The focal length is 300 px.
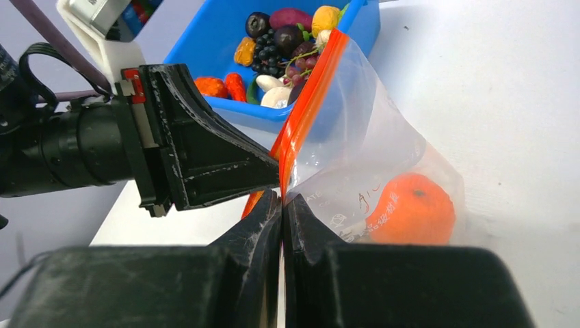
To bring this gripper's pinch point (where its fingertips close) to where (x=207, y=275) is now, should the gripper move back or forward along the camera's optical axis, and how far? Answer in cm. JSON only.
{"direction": "back", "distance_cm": 11.1}

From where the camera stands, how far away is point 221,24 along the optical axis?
0.649m

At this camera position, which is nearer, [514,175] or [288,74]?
[514,175]

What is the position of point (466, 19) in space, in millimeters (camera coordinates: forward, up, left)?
(443, 218, -272)

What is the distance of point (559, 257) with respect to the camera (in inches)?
10.80

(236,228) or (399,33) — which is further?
(399,33)

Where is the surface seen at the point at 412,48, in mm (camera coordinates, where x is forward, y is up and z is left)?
(467, 182, -198)

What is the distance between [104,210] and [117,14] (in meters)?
0.689

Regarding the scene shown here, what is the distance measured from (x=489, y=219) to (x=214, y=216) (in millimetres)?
398

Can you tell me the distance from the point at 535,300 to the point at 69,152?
40.1cm

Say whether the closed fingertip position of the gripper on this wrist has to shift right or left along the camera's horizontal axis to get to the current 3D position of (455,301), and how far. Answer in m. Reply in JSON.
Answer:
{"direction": "right", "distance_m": 0.020}

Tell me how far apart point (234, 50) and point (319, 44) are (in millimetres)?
256

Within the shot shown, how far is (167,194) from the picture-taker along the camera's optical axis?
20.5cm

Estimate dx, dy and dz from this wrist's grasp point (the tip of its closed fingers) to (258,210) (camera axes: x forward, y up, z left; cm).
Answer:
(-3.4, -0.1, 0.9)

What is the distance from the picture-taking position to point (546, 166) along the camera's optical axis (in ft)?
1.021

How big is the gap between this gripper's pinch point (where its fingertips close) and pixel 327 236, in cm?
6.1

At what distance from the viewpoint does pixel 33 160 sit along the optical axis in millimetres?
190

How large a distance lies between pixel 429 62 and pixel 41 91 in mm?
462

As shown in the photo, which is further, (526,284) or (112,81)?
(526,284)

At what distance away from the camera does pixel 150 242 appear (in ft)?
1.861

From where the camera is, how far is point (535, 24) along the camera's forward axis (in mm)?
386

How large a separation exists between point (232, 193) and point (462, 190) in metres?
0.269

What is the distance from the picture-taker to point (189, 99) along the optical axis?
20.1 centimetres

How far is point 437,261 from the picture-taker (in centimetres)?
3.3

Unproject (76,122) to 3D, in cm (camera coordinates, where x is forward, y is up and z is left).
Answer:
(19.2, 2.6, 13.8)

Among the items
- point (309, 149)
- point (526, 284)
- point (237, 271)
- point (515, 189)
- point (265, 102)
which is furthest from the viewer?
point (265, 102)

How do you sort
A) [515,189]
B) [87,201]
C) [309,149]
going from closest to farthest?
1. [309,149]
2. [515,189]
3. [87,201]
